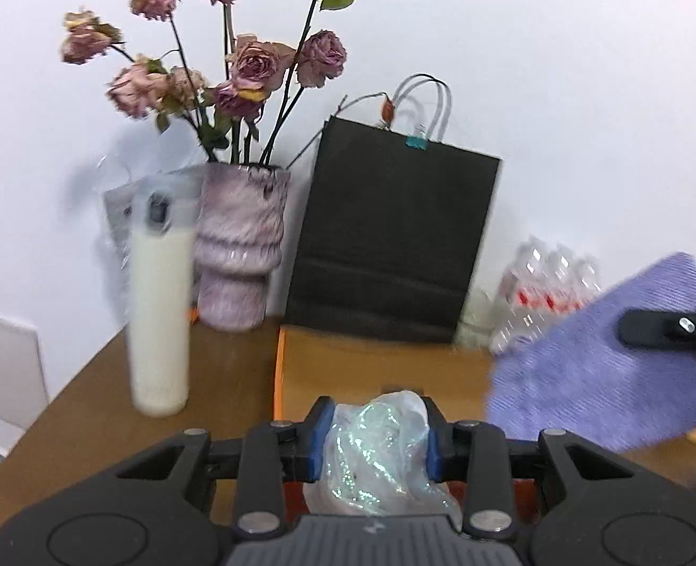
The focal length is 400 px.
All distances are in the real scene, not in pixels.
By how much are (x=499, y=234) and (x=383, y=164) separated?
260 millimetres

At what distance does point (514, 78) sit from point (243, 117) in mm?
448

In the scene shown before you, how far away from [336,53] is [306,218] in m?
0.222

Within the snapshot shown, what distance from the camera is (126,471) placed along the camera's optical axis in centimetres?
7.2

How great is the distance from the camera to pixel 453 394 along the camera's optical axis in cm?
48.7

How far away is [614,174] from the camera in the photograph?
612mm

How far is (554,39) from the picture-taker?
536 millimetres

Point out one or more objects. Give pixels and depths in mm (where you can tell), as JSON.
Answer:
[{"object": "vase", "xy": [240, 255], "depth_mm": 526}, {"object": "cardboard box", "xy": [378, 367], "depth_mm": 473}, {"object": "crumpled plastic bag", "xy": [378, 462], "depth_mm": 107}, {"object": "paper bag", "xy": [394, 234], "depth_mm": 542}, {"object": "tall bottle", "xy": [158, 319], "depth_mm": 332}, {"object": "purple cloth", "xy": [617, 372]}]

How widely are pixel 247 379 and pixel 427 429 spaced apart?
0.383 metres

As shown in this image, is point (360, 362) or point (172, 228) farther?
point (360, 362)

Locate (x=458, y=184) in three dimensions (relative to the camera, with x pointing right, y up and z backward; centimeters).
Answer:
(15.0, 13.7, -52.1)

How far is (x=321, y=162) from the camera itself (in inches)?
20.25

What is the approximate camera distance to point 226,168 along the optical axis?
19.33 inches

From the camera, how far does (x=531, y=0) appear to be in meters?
0.513

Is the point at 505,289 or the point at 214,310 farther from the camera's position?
the point at 505,289

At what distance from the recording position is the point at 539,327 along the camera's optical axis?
659 mm

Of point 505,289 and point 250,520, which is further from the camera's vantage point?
point 505,289

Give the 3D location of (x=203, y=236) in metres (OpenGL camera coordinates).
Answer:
(-0.201, 0.066, -0.523)
